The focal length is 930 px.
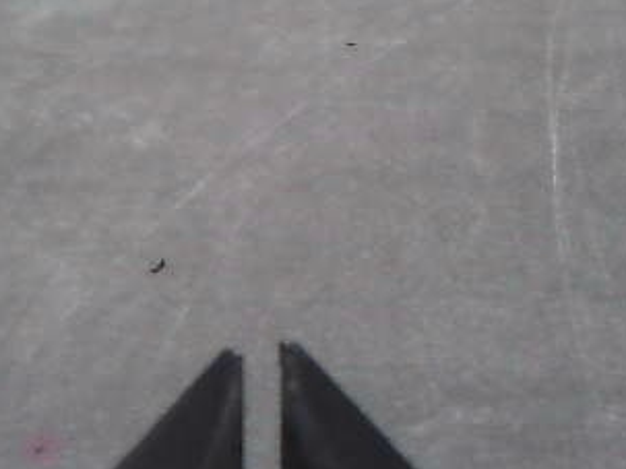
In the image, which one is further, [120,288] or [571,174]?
[571,174]

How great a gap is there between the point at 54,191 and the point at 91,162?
0.87 inches

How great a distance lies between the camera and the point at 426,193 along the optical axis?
0.350 m

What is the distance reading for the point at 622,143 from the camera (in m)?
0.379

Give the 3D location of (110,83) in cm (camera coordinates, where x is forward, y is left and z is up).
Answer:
(41.2, 9.1, 6.8)

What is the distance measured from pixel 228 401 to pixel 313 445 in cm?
1.5

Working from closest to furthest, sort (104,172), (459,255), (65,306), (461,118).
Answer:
(65,306) → (459,255) → (104,172) → (461,118)

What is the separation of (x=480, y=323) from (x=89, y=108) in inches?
7.67

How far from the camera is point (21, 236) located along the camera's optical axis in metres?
0.325

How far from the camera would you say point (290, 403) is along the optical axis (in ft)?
0.359

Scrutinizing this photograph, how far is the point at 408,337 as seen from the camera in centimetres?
29.1

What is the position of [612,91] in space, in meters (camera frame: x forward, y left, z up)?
(0.411, -0.130, 0.062)

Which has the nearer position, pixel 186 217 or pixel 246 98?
pixel 186 217

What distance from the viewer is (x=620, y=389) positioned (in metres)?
0.277

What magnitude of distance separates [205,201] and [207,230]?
0.017 m

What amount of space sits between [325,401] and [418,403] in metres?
0.166

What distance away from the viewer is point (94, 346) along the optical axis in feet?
0.935

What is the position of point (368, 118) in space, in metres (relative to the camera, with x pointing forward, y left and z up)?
(0.391, -0.023, 0.049)

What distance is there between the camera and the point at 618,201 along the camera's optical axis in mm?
349

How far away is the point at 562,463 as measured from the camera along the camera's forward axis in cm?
25.7

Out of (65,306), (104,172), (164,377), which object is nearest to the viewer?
(164,377)

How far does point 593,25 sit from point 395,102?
129 millimetres

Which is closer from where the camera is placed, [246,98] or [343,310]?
[343,310]
